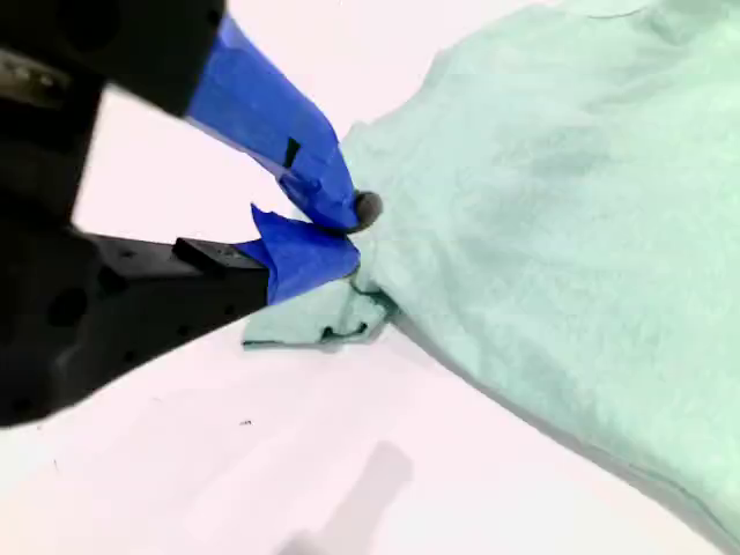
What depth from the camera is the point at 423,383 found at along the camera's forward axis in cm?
15.9

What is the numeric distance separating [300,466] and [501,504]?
0.07m

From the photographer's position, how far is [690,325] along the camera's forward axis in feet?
0.43

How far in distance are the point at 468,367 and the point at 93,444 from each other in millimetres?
177

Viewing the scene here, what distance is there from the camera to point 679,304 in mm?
135

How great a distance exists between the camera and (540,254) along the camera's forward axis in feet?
0.54

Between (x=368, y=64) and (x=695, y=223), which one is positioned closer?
(x=695, y=223)

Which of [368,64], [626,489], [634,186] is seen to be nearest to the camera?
[626,489]

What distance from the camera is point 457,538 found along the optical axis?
126 mm

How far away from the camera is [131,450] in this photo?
0.20 meters

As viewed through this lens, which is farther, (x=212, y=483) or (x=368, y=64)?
(x=368, y=64)

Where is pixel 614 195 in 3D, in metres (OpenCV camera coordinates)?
(0.090, -0.033, 0.169)

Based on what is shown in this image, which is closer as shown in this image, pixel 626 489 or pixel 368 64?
pixel 626 489

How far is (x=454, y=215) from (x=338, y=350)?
7.6 cm

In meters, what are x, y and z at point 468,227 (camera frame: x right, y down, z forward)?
(0.040, -0.024, 0.190)

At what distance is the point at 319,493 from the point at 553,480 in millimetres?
74

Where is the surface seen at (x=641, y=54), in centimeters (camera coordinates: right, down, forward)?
(12.8, -11.0, 21.6)

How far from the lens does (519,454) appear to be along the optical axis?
0.433 ft

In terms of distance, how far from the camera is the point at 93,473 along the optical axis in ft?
0.65

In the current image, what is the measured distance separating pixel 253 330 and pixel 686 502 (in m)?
0.17

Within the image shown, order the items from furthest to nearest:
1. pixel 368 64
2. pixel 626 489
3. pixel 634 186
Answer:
pixel 368 64 → pixel 634 186 → pixel 626 489

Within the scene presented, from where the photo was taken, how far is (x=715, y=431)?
11.4 centimetres
